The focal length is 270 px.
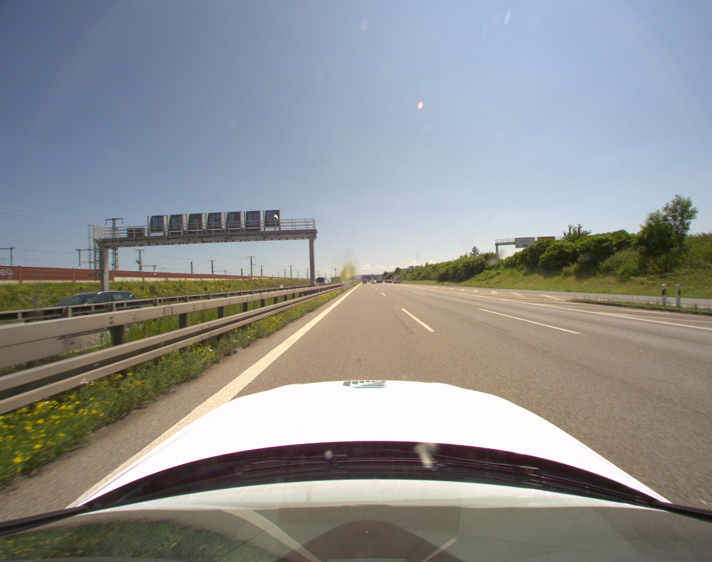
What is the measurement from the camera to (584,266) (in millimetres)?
32484

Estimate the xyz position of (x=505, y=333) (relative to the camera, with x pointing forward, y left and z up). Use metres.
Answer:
(7.11, -3.86, -1.41)

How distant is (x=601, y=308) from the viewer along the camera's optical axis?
12.0 metres

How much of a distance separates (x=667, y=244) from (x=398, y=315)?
3370 cm

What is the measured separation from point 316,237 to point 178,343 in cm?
2100

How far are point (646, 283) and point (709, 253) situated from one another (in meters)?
4.34

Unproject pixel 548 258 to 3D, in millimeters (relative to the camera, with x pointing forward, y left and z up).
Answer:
(38436, -26991, 3022)

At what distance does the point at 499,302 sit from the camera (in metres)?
16.0

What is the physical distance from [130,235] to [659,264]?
164ft

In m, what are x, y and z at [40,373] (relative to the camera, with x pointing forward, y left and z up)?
(2.54, 3.05, -0.89)

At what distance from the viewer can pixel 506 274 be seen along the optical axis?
4828 cm

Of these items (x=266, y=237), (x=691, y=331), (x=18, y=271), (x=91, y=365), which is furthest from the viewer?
(x=18, y=271)

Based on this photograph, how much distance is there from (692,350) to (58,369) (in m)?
9.93

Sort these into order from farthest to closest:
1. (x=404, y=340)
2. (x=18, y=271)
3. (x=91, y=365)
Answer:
(x=18, y=271)
(x=404, y=340)
(x=91, y=365)

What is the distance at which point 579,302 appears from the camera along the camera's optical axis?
48.7ft

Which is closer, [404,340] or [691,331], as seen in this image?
[404,340]

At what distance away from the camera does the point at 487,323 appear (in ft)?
28.7

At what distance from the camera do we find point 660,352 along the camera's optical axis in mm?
5086

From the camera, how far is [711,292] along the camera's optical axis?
56.1 ft

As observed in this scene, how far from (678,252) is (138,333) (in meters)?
37.9

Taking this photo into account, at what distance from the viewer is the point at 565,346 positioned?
5.66 metres

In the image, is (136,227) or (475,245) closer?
(136,227)
